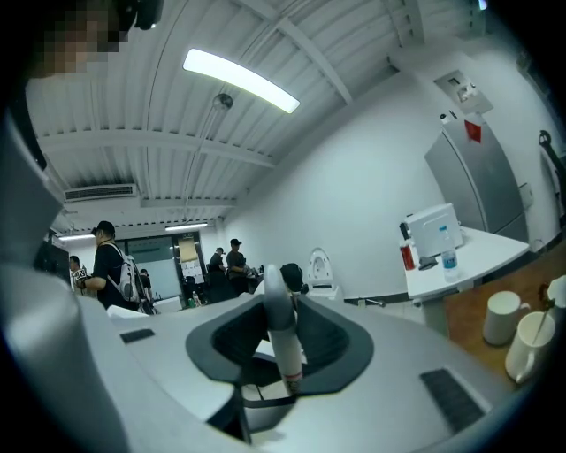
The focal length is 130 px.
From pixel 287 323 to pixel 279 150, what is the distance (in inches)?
110.59

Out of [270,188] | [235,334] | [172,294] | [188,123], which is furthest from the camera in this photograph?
[172,294]

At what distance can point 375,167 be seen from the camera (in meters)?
1.363

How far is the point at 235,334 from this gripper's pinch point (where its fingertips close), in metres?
0.050

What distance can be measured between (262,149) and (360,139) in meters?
1.673

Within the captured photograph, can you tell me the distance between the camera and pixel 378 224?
140.2 centimetres

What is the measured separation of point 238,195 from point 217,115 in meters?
2.444

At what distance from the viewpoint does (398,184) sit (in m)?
1.200

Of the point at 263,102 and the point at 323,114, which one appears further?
the point at 323,114

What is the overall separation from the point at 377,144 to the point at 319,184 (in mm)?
959

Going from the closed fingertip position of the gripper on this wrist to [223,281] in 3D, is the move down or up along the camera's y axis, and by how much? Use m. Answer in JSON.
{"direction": "down", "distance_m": 0.652}

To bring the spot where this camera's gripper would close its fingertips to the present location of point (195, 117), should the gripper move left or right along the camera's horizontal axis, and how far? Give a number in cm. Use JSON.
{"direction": "left", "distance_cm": 109.9}

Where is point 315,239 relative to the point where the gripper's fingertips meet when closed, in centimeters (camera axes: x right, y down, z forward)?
(54.4, 19.0, 195.4)

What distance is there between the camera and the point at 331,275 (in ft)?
4.883

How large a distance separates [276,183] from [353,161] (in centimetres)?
148.2

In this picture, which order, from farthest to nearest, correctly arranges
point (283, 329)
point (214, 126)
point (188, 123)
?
point (214, 126)
point (188, 123)
point (283, 329)

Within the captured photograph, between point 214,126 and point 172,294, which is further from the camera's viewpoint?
point 172,294

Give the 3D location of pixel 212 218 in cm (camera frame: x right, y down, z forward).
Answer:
(-249.1, -21.3, 454.7)

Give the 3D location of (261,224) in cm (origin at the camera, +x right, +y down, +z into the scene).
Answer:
(-45.4, 0.8, 302.3)

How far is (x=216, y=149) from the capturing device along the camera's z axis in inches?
69.36

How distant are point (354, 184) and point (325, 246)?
977mm

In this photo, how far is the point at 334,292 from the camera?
4.724ft

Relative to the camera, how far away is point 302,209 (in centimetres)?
220.0

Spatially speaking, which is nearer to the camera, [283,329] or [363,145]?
[283,329]

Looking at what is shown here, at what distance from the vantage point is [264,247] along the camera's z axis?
2.988m

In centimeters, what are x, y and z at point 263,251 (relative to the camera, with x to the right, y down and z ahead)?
(-39.6, 63.8, 301.3)

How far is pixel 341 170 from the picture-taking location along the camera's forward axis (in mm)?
1677
